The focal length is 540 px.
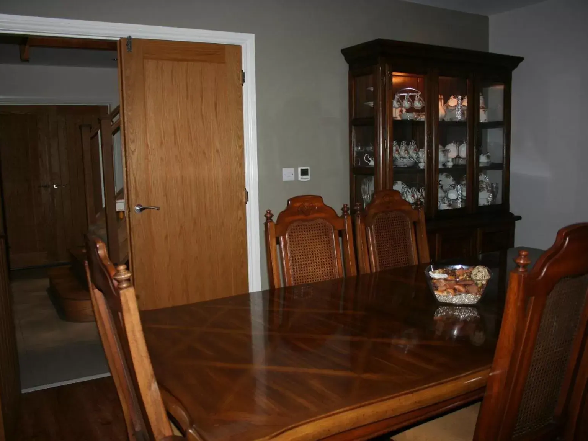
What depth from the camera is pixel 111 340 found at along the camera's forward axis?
133cm

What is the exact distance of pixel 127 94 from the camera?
125 inches

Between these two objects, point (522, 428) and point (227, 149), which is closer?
point (522, 428)

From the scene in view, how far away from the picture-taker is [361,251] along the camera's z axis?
8.52ft

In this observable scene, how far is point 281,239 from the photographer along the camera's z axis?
2443 mm

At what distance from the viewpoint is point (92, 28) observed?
302 centimetres

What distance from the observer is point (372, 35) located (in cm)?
401

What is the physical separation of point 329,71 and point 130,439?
300 centimetres

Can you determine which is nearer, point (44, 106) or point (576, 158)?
point (576, 158)

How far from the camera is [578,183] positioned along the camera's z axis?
4.11 meters

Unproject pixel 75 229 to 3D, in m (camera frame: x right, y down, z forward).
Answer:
(-2.77, 0.11, 6.77)

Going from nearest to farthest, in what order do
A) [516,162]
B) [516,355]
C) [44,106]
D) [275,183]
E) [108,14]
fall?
[516,355]
[108,14]
[275,183]
[516,162]
[44,106]

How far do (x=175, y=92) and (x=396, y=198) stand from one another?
5.04 ft

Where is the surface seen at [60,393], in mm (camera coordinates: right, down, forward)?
(-1286, 951, 2931)

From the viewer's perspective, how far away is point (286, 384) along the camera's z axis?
1.30 meters

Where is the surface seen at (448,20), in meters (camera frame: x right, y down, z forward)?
(1.26, -1.63, 4.41)

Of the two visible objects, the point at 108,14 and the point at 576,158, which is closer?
the point at 108,14

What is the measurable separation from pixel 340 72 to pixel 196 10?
1.13 meters

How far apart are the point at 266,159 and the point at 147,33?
3.54 feet

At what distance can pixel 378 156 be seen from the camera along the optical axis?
3.67 m

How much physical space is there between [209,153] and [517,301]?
103 inches

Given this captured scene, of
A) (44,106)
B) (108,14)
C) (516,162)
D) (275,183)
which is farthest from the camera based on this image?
(44,106)

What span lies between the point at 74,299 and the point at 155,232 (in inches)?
58.9
